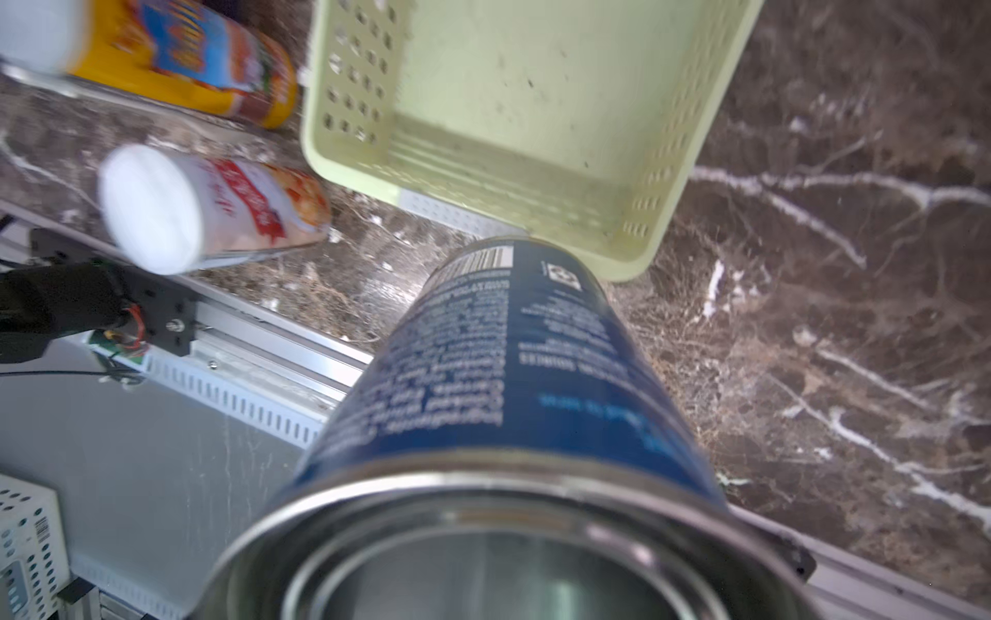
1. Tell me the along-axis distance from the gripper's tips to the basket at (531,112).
That'd be 0.224 meters.
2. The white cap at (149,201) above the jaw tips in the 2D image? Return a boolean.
True.
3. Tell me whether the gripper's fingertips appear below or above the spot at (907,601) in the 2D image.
The gripper's fingertips appear above the spot at (907,601) in the 2D image.
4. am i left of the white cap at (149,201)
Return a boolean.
false
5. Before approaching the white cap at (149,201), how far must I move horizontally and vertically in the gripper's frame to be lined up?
The gripper should go 0.191 meters to the left and 0.053 meters up.
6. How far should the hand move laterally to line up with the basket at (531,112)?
Maybe 0.027 meters to the right.
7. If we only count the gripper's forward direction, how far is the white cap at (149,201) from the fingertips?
Roughly 0.133 meters.
